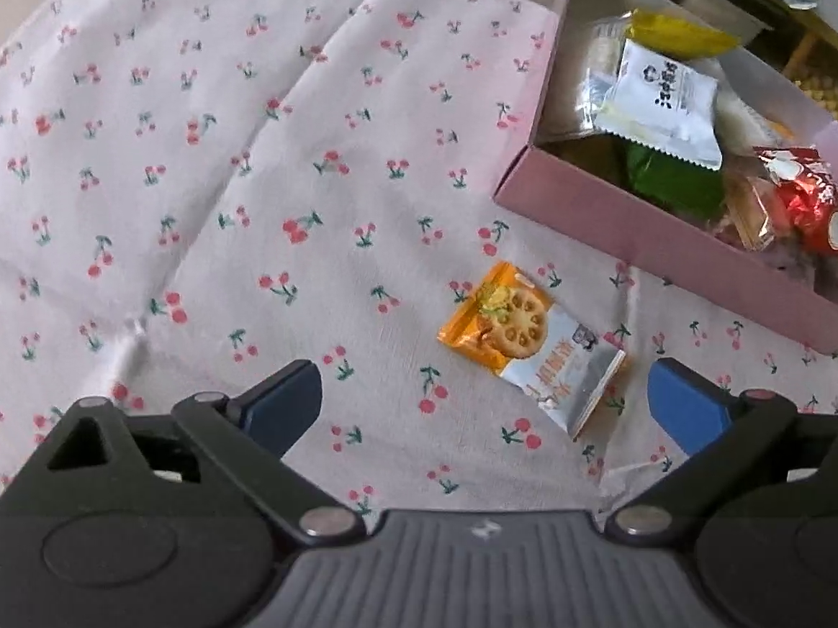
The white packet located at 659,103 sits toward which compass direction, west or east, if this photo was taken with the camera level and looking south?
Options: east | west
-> west
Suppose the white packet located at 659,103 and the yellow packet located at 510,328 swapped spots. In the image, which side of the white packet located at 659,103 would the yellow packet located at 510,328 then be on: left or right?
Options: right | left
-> right
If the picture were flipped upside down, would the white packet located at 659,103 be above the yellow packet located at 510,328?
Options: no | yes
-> no
